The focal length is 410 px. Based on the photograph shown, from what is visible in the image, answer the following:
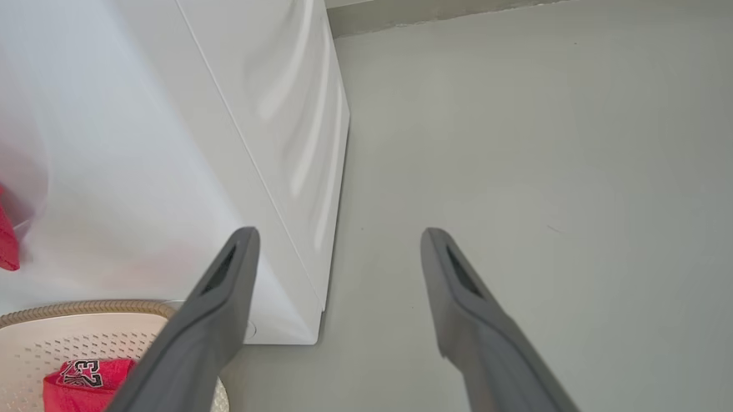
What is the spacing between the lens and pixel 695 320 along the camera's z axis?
439 millimetres

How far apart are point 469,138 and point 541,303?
0.289 meters

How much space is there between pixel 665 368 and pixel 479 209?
0.817 ft

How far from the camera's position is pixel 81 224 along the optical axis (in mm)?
302

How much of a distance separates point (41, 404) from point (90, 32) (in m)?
0.497

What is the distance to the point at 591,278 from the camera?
48.5cm

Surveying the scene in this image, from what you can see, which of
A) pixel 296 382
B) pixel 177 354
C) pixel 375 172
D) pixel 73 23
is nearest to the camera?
pixel 177 354

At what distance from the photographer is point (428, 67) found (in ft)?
2.657

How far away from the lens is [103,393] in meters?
0.434

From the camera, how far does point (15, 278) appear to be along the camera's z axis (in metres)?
0.379

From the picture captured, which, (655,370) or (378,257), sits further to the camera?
(378,257)

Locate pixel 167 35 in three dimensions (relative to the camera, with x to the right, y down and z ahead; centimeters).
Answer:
(-10.9, -9.4, 20.8)

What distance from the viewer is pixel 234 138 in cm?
28.4

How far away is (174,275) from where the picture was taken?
35.6 cm

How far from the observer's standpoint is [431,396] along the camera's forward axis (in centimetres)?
43.2

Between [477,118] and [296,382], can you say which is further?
[477,118]

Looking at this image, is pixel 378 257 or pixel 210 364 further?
pixel 378 257

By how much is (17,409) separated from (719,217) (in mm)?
836

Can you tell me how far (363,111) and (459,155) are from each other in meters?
0.210

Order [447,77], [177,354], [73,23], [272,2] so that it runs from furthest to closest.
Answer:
[447,77]
[272,2]
[73,23]
[177,354]

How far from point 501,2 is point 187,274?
0.861 m

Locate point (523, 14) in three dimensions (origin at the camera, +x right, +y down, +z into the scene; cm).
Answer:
(33.0, -40.5, 86.5)

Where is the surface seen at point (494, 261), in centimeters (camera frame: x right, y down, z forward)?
(15.2, 6.6, 52.0)
